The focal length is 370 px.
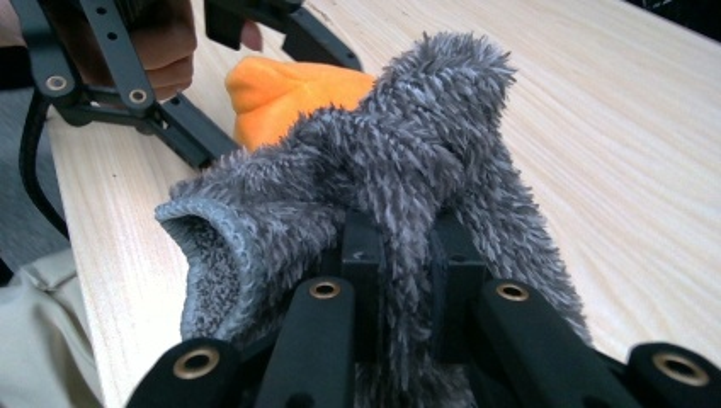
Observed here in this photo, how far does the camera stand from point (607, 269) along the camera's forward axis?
216 mm

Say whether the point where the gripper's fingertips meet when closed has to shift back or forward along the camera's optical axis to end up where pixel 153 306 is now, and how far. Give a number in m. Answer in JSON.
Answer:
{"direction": "forward", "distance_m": 0.080}

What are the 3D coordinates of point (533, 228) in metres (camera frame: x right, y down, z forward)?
(0.045, 0.006, 0.096)

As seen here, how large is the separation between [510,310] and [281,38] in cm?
35.5

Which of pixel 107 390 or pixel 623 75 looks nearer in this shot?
pixel 107 390

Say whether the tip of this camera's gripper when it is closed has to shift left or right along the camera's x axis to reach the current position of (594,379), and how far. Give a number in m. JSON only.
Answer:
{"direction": "right", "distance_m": 0.022}

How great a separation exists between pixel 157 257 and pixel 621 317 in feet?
0.85

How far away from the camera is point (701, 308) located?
20.3 centimetres

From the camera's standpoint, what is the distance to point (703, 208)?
0.25 metres

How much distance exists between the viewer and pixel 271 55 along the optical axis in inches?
13.21

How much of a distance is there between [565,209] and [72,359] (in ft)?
1.18

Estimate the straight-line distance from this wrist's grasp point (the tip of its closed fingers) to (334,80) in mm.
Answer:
69

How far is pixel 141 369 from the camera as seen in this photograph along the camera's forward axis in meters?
0.17

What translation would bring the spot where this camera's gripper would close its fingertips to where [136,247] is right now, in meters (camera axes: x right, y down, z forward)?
(-0.138, 0.016, 0.101)

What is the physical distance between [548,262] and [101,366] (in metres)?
0.20

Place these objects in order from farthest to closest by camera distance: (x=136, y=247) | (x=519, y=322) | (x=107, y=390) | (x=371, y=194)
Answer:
(x=136, y=247), (x=107, y=390), (x=371, y=194), (x=519, y=322)

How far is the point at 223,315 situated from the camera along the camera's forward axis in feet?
0.29

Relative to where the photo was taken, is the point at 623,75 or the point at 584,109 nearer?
the point at 584,109

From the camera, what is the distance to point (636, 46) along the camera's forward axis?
37.3cm

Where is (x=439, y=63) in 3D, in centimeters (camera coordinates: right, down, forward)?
(2.0, -3.4, 8.9)

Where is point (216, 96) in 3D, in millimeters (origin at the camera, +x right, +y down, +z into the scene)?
(-115, -89, 299)

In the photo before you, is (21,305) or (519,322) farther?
(21,305)

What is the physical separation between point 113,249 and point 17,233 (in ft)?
3.76

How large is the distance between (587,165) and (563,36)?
191 millimetres

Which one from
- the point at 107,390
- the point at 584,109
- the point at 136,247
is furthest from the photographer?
the point at 584,109

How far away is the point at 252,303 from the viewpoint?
82 mm

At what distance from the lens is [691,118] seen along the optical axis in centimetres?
30.5
